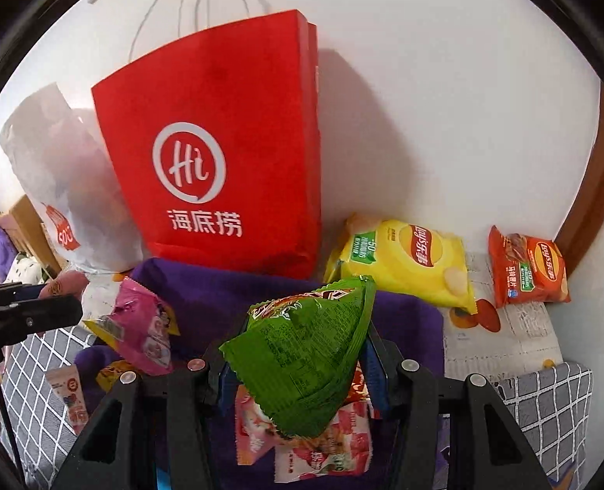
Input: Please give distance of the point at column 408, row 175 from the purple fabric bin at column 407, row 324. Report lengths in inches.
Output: Just about 7.0 inches.
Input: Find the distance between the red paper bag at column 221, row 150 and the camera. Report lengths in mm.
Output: I'd estimate 176 millimeters.
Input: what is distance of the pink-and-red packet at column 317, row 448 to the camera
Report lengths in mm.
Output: Around 122 millimeters.
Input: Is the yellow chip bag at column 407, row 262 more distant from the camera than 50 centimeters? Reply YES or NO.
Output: NO
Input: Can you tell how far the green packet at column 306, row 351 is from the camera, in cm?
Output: Roughly 6.9 centimeters.
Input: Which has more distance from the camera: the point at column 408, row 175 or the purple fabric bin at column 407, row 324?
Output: Looks like the point at column 408, row 175.
